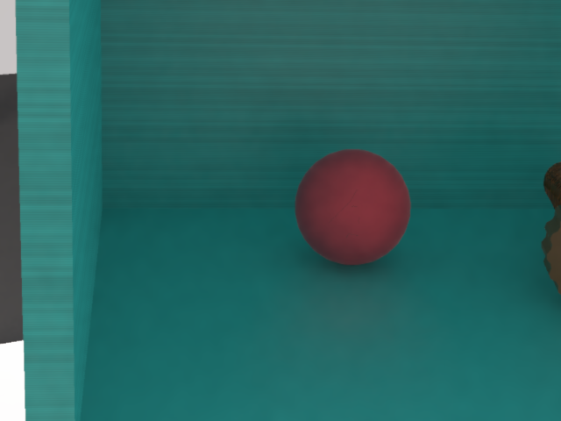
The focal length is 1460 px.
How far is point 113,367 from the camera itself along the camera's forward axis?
409 millimetres

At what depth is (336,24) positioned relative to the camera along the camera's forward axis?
552mm

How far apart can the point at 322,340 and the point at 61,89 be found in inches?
5.57

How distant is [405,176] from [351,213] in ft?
0.31

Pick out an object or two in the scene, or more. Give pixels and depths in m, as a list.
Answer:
- ball [352,207]: 0.482 m

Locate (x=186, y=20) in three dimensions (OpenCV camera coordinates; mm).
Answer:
(-35, -71, 546)

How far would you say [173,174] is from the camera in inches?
22.14

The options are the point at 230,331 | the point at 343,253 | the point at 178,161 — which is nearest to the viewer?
the point at 230,331

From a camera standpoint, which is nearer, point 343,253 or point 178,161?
point 343,253

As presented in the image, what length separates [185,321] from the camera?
0.45 meters

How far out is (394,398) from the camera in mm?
393

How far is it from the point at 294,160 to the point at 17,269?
8.679ft

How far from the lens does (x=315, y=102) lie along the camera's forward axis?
55.9 centimetres

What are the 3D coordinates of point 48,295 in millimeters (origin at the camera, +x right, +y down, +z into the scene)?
(-54, 20, 337)

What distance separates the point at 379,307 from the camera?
18.23 inches

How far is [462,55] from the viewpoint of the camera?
22.03 inches

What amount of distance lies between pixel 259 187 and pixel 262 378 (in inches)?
6.77

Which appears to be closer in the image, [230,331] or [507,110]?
[230,331]
